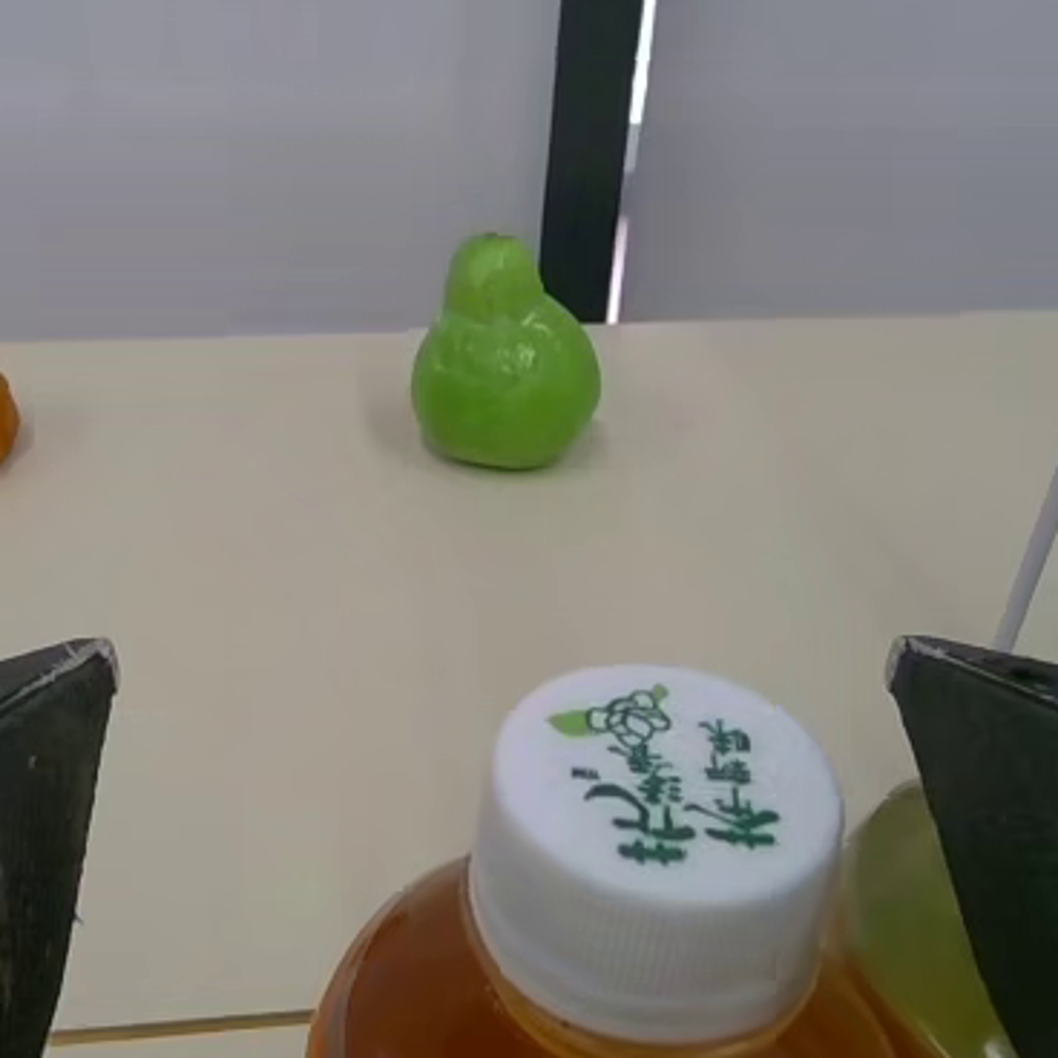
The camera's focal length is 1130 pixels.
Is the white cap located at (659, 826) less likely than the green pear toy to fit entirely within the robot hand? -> no
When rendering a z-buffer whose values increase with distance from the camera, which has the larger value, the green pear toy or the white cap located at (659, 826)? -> the green pear toy
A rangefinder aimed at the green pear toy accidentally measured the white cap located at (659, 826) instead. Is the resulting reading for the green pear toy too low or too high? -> too low
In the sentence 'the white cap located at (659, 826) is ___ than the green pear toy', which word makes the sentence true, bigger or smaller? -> smaller
